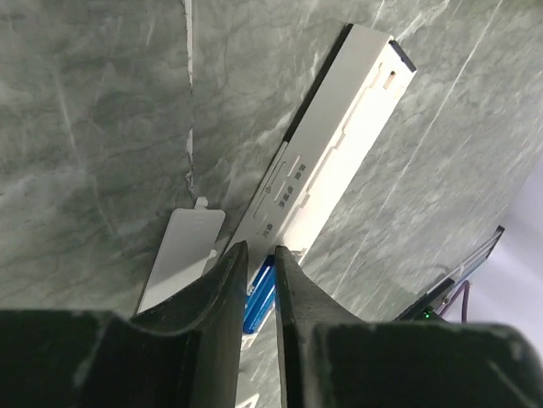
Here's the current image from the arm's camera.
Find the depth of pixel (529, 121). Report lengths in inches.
It's roughly 15.4 in from the lens.
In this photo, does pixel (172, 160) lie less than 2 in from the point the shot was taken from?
no
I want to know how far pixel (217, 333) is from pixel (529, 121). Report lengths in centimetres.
45.0 cm
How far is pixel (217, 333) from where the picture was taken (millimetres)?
Approximately 75 mm.
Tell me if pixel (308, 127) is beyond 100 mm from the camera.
yes
